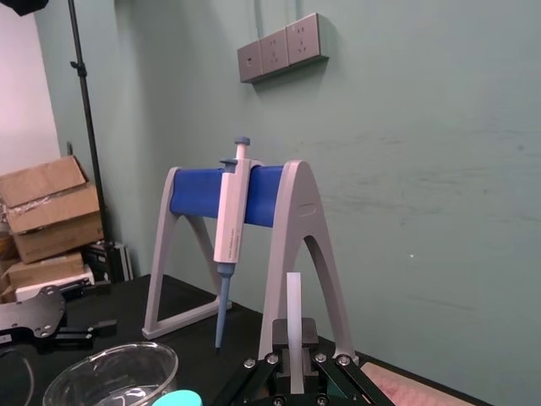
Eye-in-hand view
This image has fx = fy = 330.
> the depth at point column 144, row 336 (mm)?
Close to 557 mm.
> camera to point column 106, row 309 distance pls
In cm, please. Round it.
About 68 cm.
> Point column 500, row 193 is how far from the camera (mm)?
Around 554 mm.
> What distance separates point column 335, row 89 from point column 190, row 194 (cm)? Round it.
About 43 cm.
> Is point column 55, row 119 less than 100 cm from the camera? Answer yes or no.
No
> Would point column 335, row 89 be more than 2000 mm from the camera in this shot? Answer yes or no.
No
